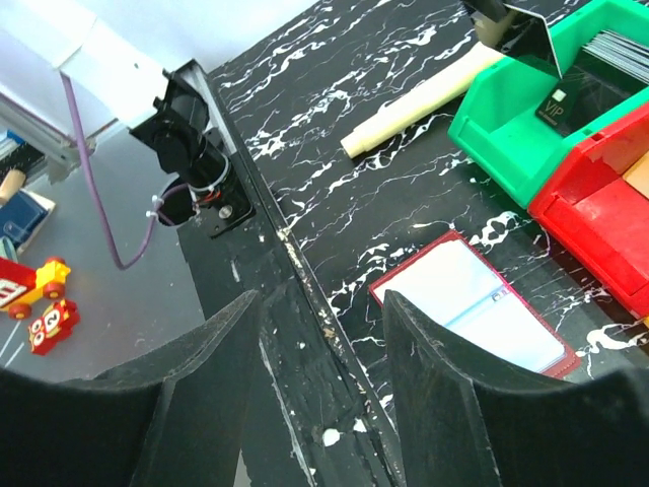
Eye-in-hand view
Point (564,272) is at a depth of 0.34 m.
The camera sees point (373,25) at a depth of 0.60 m.
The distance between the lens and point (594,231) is 0.30 m.
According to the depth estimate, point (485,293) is 0.35 m from the camera.
